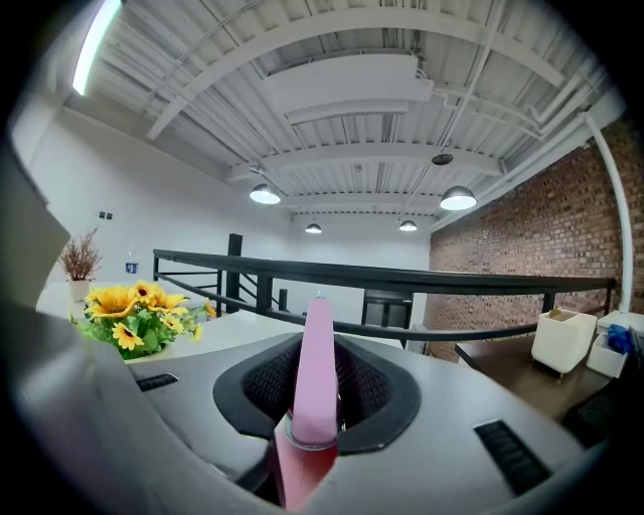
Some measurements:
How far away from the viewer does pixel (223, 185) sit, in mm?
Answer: 3120mm
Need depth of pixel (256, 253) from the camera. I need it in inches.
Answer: 174.6in
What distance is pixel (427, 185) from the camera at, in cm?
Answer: 317.3cm
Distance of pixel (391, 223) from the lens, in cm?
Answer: 522.5cm
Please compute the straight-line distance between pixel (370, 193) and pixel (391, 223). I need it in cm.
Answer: 179.8cm
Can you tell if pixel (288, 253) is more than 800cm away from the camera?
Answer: No
